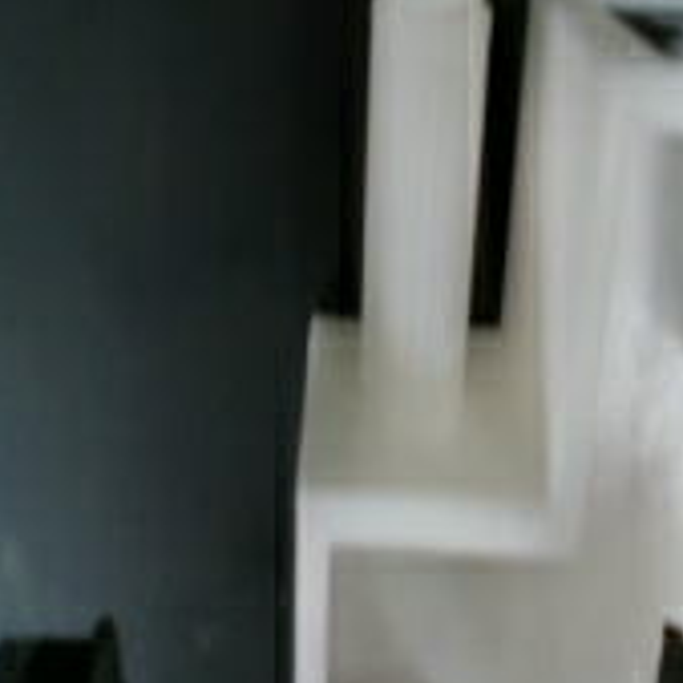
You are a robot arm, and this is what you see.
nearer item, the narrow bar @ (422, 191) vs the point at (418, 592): the narrow bar @ (422, 191)
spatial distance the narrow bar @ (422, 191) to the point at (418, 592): 2.0 inches
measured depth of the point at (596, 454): 4.3 inches
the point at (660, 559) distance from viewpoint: 4.5 inches
